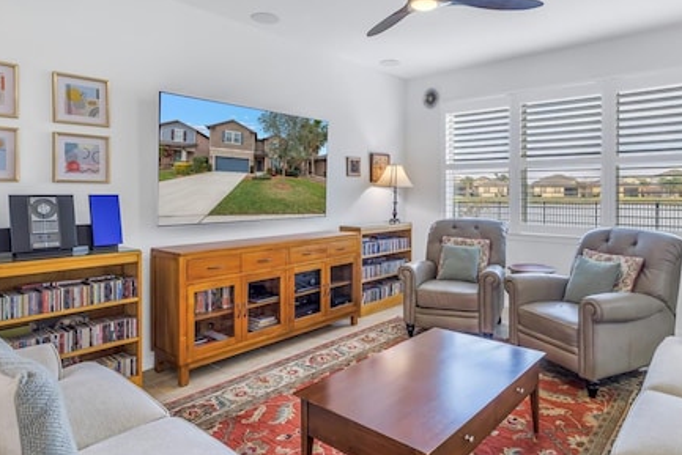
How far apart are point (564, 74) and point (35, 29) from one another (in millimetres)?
4095

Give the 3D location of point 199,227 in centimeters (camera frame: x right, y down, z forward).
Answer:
(-105, 0, 355)

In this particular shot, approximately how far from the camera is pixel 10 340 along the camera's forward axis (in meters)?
2.60

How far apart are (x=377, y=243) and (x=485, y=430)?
2.93 m

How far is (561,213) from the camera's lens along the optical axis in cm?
421

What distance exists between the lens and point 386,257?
4.81m

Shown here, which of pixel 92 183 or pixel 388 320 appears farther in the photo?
pixel 388 320

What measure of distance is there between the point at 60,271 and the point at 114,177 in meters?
0.66

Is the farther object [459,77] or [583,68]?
[459,77]

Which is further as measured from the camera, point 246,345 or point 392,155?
point 392,155

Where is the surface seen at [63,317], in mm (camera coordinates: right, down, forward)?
(-1644, 535, 2921)

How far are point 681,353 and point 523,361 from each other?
2.28ft

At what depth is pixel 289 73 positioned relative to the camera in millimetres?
4097

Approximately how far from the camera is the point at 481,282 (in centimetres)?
339

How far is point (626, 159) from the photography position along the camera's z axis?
12.4 ft

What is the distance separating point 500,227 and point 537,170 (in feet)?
3.12

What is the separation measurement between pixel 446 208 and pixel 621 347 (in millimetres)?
2713

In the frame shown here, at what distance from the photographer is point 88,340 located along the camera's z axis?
2.79 m

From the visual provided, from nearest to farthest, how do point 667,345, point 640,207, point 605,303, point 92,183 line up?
point 667,345, point 605,303, point 92,183, point 640,207

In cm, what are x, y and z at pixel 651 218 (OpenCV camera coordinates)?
(270, -8, 369)

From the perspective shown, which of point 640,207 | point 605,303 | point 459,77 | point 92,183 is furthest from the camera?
point 459,77

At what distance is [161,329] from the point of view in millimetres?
3197

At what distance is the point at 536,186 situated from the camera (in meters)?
4.37
